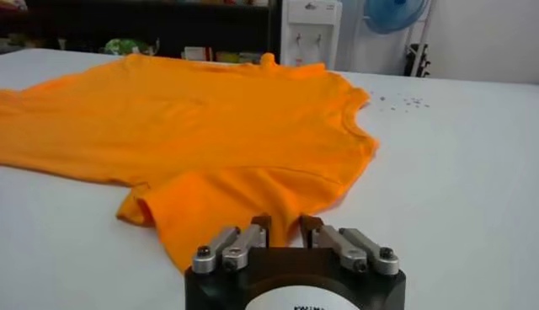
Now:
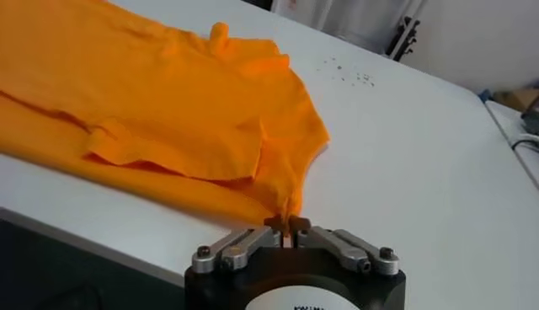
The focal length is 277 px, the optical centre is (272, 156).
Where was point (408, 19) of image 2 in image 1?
[415, 46]
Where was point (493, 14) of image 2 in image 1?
[501, 17]
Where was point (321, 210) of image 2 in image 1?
[461, 280]
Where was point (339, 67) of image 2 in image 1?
[382, 98]
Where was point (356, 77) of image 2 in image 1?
[406, 104]
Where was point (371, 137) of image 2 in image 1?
[464, 163]
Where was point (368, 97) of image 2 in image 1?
[430, 120]
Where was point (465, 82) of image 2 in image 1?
hidden
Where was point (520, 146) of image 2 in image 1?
out of view
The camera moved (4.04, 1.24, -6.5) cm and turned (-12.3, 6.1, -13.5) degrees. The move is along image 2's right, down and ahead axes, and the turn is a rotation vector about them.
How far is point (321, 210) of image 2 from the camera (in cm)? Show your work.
Same point in image 1: (461, 280)
Lens distortion: small
Without the rotation = (461, 280) rotated by (12.3, -6.1, 13.5) degrees = (386, 241)
Parallax in x = 386 − 321 = 65 px
Pixels from centre = 386 − 272 = 114 px
Depth = (focal length × move right − pixels from centre × move ahead) ÷ parallax = (277 × 4.04 − 114 × (-6.5)) ÷ 65 = (1119.08 − (-741)) ÷ 65 = 1860.08 ÷ 65 = 28.6 cm
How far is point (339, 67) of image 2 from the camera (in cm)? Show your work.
Same point in image 1: (382, 98)
Lens distortion: small
Without the rotation = (382, 98) rotated by (12.3, -6.1, 13.5) degrees = (372, 62)
Parallax in x = 372 − 339 = 33 px
Pixels from centre = 372 − 272 = 100 px
Depth = (focal length × move right − pixels from centre × move ahead) ÷ parallax = (277 × 4.04 − 100 × (-6.5)) ÷ 33 = (1119.08 − (-650)) ÷ 33 = 1769.08 ÷ 33 = 53.6 cm
